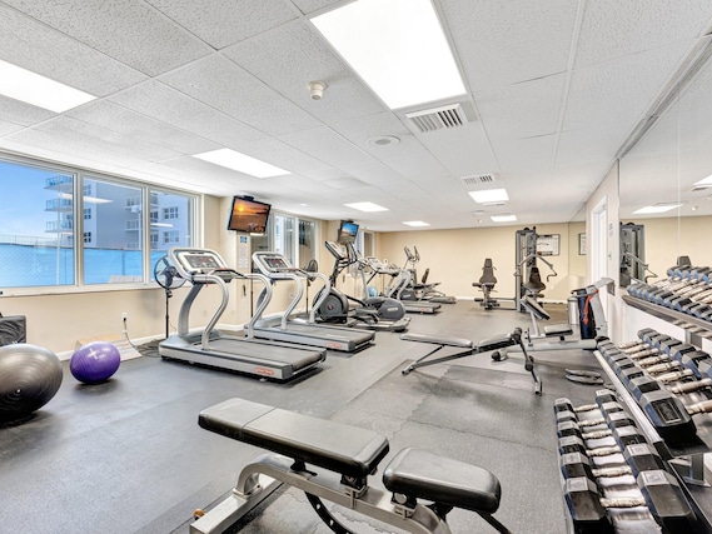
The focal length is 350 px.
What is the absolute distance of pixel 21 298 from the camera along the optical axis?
154 inches

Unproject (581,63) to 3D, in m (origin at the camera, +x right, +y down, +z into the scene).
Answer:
(1.39, -1.26, 2.25)

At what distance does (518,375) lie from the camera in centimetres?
398

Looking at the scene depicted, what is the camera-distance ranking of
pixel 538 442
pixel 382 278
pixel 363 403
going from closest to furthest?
pixel 538 442 → pixel 363 403 → pixel 382 278

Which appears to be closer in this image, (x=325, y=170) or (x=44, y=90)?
(x=44, y=90)

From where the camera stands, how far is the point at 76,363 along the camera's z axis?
3.43 metres

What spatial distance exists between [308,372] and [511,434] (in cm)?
219

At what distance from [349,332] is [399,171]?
8.09 feet

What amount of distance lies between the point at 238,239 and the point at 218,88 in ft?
14.2

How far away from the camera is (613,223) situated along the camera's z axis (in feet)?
14.5

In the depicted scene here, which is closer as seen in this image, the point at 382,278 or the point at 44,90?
the point at 44,90

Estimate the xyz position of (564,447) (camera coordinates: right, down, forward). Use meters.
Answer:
(0.87, 0.75, 1.51)

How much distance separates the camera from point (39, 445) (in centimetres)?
229

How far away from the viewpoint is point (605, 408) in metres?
1.62

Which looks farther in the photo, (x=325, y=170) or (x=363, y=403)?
(x=325, y=170)

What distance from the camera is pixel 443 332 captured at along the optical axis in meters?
6.53

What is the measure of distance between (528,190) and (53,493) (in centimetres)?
677

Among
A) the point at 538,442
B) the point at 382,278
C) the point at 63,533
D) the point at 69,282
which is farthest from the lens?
the point at 382,278

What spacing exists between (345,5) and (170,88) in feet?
4.93

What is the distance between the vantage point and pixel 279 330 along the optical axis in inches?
209

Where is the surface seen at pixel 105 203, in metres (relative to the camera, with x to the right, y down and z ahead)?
(-3.59, -0.92, 4.90)

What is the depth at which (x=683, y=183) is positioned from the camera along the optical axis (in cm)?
251

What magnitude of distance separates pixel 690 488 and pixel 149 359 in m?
5.10
